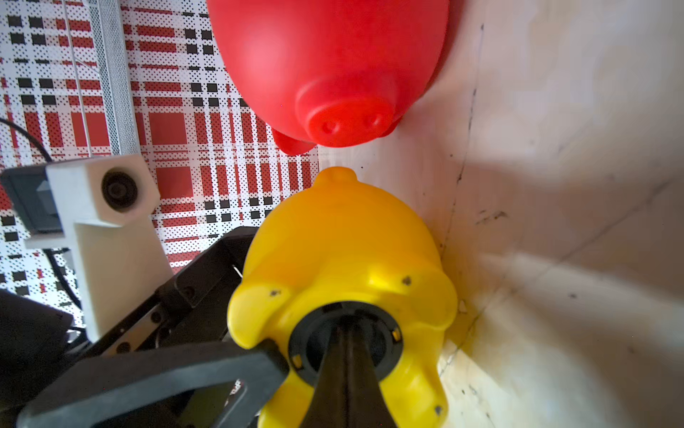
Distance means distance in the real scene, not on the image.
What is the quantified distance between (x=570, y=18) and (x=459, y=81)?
4.3 cm

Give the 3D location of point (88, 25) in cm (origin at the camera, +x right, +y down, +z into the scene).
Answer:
(-52.4, -35.1, 48.8)

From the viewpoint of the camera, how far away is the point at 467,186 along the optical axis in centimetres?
10.5

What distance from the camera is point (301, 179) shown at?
2.123ft

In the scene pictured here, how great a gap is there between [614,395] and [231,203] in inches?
25.72

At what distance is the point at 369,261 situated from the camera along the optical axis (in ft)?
0.26

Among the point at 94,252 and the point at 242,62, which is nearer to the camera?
the point at 242,62

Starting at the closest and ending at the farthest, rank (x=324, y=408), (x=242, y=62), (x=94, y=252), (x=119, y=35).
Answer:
1. (x=324, y=408)
2. (x=242, y=62)
3. (x=94, y=252)
4. (x=119, y=35)

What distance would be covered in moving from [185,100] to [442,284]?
2.244 feet

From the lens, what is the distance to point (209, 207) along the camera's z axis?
0.59m

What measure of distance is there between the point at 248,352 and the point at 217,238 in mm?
597

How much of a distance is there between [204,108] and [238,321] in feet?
2.09

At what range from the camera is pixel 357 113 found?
0.09 meters

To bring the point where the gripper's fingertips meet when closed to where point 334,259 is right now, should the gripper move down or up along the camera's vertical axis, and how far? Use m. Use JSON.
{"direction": "up", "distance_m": 0.035}

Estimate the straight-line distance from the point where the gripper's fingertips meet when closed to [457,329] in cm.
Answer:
6.2

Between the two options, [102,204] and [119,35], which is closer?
[102,204]

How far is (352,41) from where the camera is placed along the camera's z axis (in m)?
0.08

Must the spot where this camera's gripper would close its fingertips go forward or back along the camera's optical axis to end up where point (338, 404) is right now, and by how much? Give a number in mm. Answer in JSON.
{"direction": "back", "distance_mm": 34}

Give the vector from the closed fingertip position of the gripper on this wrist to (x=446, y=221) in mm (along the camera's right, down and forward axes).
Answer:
(51, -45, 27)

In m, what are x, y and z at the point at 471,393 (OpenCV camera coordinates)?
(0.061, 0.082, 0.114)

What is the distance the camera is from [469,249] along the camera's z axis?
10.8 cm

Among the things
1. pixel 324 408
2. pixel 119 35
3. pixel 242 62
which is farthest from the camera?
pixel 119 35

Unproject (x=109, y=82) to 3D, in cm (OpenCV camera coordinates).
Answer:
(-48.3, -24.5, 49.0)

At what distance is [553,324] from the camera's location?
0.07 m

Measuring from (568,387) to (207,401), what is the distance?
152 millimetres

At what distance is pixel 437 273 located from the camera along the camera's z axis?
7.6 cm
